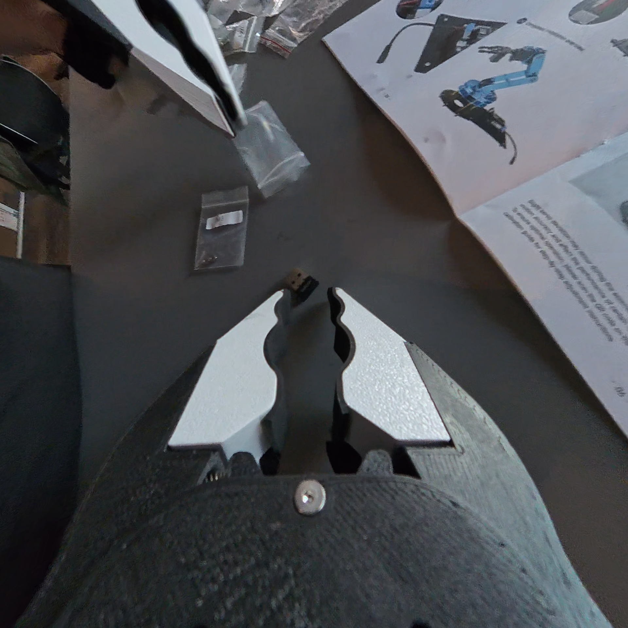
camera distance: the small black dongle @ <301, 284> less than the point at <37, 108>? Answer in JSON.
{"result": true}
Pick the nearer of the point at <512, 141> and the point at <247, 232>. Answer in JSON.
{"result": "point at <512, 141>"}
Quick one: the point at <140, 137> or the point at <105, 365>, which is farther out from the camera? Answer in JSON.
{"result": "point at <140, 137>"}
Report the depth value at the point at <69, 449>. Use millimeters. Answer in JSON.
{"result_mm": 179}
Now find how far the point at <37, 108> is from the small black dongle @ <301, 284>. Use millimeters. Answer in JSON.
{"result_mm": 2125}
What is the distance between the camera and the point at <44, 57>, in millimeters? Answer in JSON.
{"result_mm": 2172}
